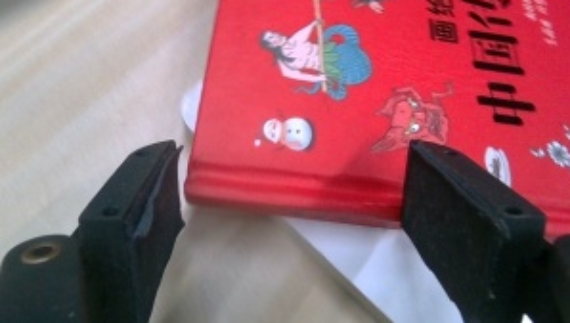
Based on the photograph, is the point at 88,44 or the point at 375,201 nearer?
the point at 375,201

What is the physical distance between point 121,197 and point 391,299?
79 mm

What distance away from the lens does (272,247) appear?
0.401 feet

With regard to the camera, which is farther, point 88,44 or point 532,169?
point 88,44

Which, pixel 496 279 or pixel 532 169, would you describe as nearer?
pixel 496 279

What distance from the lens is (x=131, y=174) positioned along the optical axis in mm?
78

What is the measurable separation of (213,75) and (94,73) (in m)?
0.055

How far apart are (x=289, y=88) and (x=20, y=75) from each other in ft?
0.299

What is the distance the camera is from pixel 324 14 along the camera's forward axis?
123 mm

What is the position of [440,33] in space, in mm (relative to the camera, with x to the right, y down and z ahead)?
(46, -38, 126)

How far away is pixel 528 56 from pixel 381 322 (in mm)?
88

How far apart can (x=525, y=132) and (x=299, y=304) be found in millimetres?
74

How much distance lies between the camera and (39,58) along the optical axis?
131 millimetres

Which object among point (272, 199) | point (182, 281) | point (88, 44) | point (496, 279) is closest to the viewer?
point (496, 279)

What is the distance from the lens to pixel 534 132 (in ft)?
0.356

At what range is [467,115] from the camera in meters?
0.109

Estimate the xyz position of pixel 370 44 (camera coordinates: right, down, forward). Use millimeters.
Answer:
(24, -33, 118)

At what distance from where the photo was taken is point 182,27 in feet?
0.484

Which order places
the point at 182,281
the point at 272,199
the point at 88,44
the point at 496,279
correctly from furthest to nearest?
the point at 88,44 → the point at 182,281 → the point at 272,199 → the point at 496,279

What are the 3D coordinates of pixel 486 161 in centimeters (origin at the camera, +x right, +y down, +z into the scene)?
(4.8, 0.0, 10.4)

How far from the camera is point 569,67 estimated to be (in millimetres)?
125

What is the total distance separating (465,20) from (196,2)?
0.309ft

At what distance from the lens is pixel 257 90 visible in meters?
0.102
